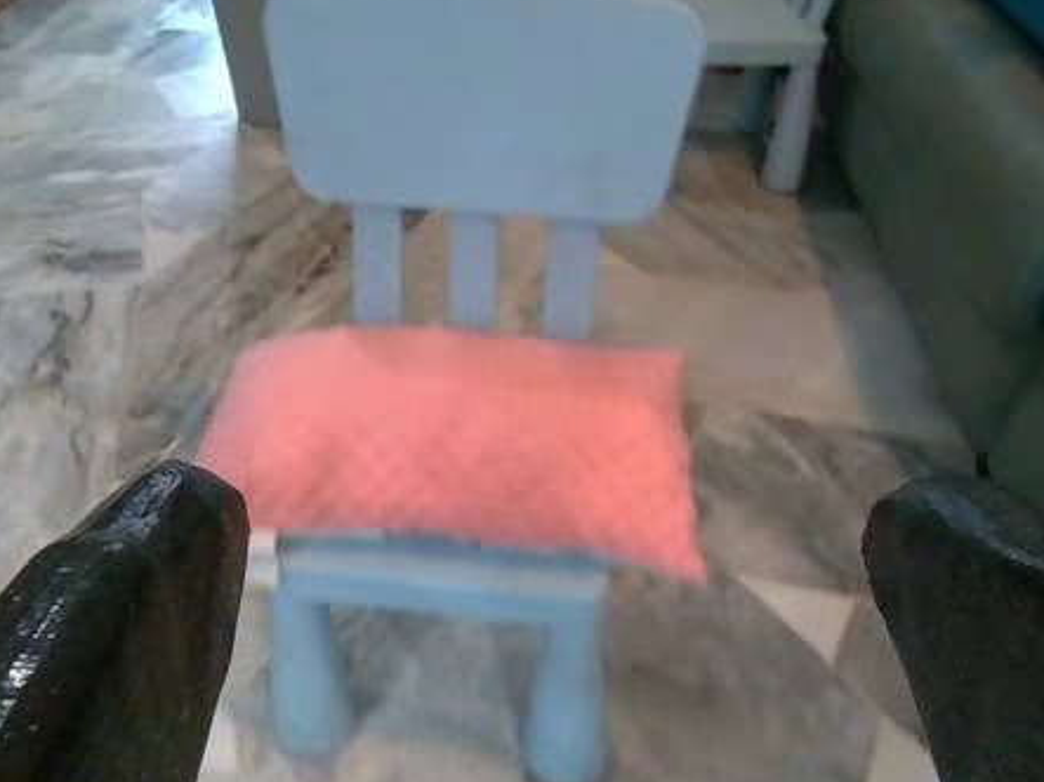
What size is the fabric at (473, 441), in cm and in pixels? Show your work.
Real span: about 41.3 cm
Endpoints: (215, 412), (688, 466)
Apparent span = sqrt((688 - 215)^2 + (466 - 412)^2) = 476 px
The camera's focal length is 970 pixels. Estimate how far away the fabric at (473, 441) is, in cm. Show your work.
Depth = focal length * real span / apparent span = 970 * 41.3 / 476 = 84.2 cm
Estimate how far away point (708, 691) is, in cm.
104.1
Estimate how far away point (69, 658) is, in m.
0.066
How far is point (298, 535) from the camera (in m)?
0.782
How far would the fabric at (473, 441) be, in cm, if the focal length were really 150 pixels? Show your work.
Depth = focal length * real span / apparent span = 150 * 41.3 / 476 = 13.0 cm
